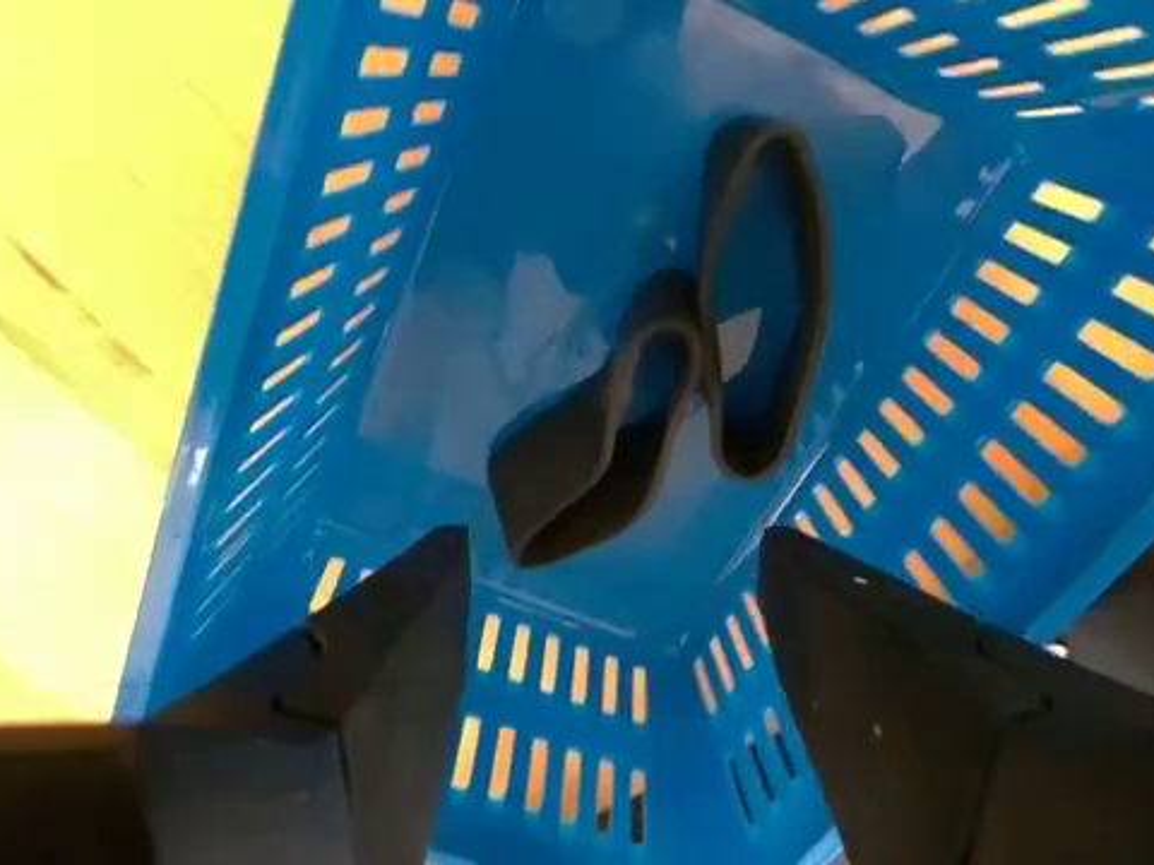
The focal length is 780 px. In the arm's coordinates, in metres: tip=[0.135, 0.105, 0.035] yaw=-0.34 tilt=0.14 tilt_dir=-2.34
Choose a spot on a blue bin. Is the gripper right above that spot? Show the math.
Blue bin: pixel (989, 267)
Where the gripper would land: (623, 444)
Gap right in the image ≈ 0.059 m
Gap up in the image ≈ 0.030 m
Image right, in the arm's axes = (cos(yaw), sin(yaw)) = (cos(-0.34), sin(-0.34)) = (0.943, -0.333)
Image up, in the arm's axes = (-sin(yaw), cos(yaw)) = (0.333, 0.943)
Move = gap right * image right + gap up * image up = 0.059 * (0.943, -0.333) + 0.030 * (0.333, 0.943) = (0.066, 0.009) m
New position = tip + move = (0.135, 0.105) + (0.066, 0.009) = (0.201, 0.114) m
Length of the move = sqrt(0.066^2 + 0.009^2) = 0.067 m
Lined up (within 0.02 m)? 0.067 >= 0.02, so no
